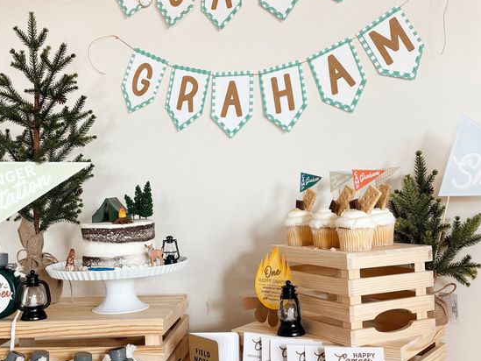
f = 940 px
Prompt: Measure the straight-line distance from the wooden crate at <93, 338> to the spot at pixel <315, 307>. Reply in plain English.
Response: About 0.48 m apart.

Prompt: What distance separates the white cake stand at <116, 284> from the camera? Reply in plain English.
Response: 1.99 m or so.

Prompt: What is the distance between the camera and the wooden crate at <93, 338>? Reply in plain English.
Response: I'd estimate 1.97 m.

